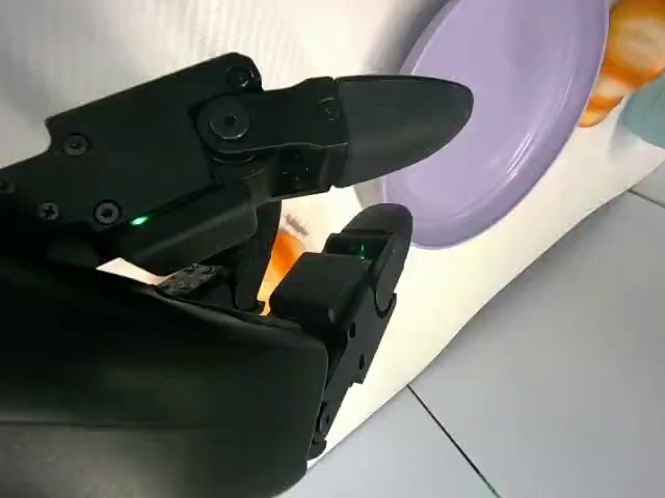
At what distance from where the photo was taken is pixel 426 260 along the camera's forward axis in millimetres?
384

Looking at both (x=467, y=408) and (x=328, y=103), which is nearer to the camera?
(x=328, y=103)

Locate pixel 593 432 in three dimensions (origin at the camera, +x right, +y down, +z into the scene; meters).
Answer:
(0.299, 0.213, 0.460)

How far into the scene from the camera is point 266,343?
0.066m

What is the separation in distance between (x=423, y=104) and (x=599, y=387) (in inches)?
20.83

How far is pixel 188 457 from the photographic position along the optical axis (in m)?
0.057

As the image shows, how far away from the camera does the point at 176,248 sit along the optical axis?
7.3 cm

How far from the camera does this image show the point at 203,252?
0.256 feet

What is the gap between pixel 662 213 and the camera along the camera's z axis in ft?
1.933

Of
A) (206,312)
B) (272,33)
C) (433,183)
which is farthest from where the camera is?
(433,183)

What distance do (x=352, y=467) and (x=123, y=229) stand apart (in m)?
0.551

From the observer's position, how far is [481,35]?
0.254 meters

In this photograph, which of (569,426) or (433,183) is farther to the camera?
(569,426)

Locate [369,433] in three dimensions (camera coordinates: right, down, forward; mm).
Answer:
(50, 254, 550)

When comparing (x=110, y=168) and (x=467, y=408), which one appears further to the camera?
(x=467, y=408)

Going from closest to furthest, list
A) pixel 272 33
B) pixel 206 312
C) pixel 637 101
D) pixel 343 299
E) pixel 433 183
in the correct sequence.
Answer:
pixel 206 312
pixel 343 299
pixel 272 33
pixel 433 183
pixel 637 101

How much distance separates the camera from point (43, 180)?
65 mm

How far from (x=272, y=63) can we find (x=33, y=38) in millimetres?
94

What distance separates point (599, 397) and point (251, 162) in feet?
1.822

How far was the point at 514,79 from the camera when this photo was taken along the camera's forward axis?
0.296 metres

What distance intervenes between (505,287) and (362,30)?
476 millimetres

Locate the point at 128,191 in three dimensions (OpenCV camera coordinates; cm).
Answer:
(-3.4, -0.9, 6.7)

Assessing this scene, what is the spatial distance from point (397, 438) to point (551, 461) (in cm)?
17.9
